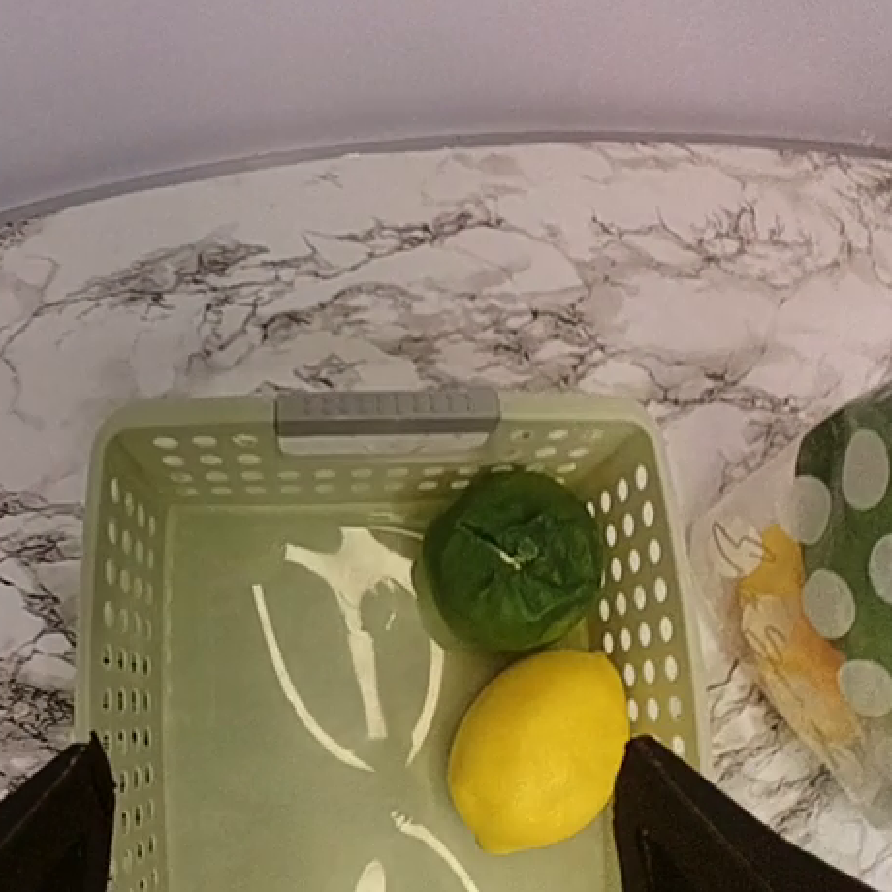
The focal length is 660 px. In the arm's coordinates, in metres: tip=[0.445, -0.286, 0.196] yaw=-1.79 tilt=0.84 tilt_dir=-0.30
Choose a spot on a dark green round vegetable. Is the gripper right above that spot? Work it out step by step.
Dark green round vegetable: pixel (512, 551)
Spot straight below the gripper: (330, 739)
Gap right in the picture ≈ 0.067 m
Gap up in the picture ≈ 0.068 m
Picture right, in the arm's axes = (cos(yaw), sin(yaw)) = (cos(-1.79), sin(-1.79)) = (-0.217, -0.976)
Picture up, in the arm's axes = (-sin(yaw), cos(yaw)) = (0.976, -0.217)
Move = gap right · picture right + gap up · picture up = 0.067 · (-0.217, -0.976) + 0.068 · (0.976, -0.217) = (0.052, -0.080) m
Target = tip + move = (0.445, -0.286) + (0.052, -0.080) = (0.497, -0.366) m
Distance to move = √(0.052² + (-0.080)²) = 0.095 m
Lined up (within 0.02 m)? 0.095 ≥ 0.02, so no
